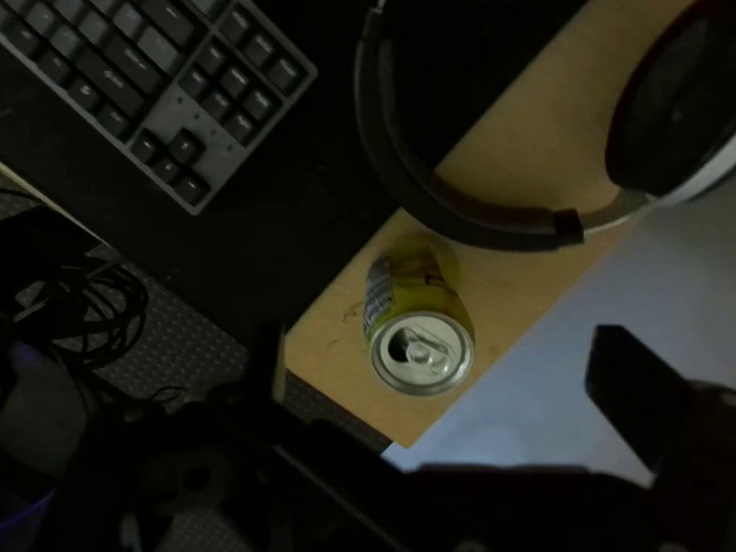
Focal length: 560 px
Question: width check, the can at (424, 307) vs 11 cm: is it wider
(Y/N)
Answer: N

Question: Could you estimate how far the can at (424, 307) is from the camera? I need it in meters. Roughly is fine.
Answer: 0.29 m

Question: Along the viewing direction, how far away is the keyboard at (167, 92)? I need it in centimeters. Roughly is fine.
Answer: 36 cm

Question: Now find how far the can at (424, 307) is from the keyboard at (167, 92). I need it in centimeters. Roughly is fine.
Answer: 21 cm

